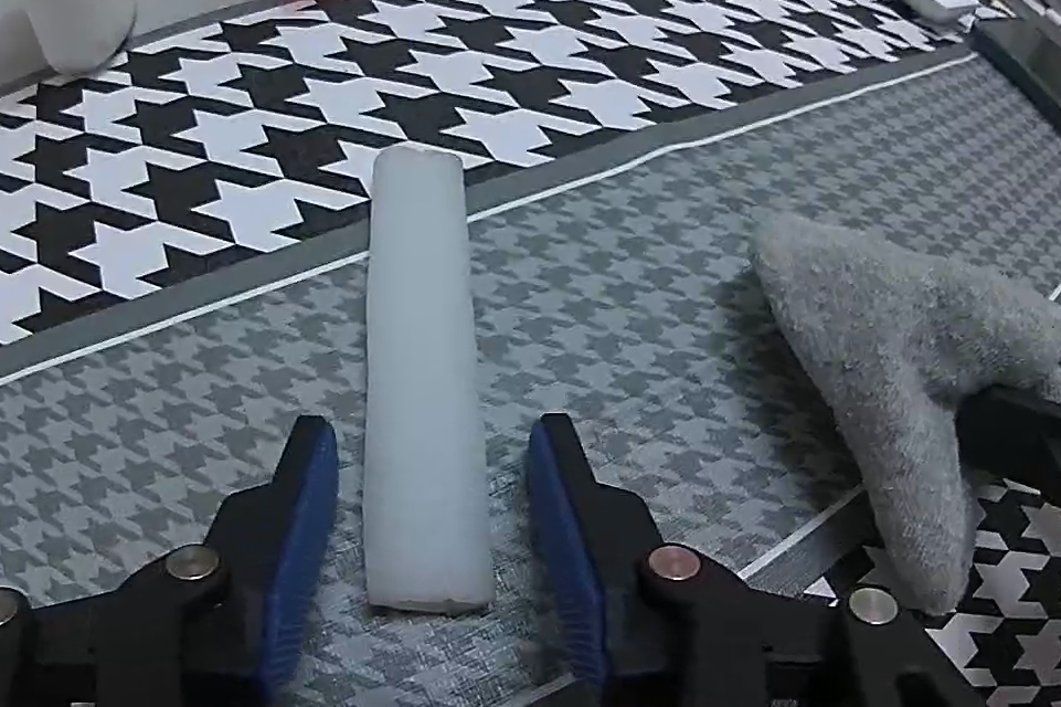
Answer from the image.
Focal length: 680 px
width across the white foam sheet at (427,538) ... 2.1 centimeters
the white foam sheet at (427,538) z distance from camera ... 10.8 centimeters
